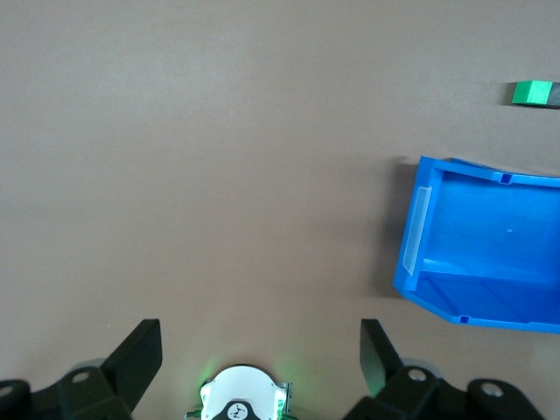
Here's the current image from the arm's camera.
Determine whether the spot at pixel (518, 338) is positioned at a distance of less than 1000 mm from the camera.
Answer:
Yes
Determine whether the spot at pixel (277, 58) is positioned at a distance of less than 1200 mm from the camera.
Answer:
Yes
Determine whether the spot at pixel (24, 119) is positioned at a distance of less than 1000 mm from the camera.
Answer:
Yes
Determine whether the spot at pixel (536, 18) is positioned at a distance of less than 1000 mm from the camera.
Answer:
Yes
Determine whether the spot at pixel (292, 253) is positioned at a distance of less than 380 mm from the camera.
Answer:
No
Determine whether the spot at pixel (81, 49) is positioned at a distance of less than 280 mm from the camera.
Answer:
No
